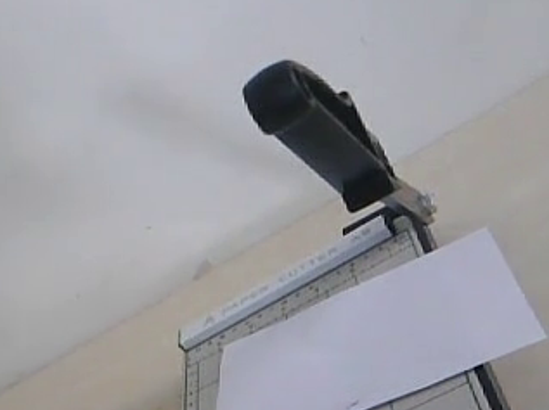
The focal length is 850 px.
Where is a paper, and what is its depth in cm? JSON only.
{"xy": [439, 315], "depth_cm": 45.8}
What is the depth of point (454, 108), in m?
0.651
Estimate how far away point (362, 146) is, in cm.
32.4
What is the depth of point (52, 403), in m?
0.760
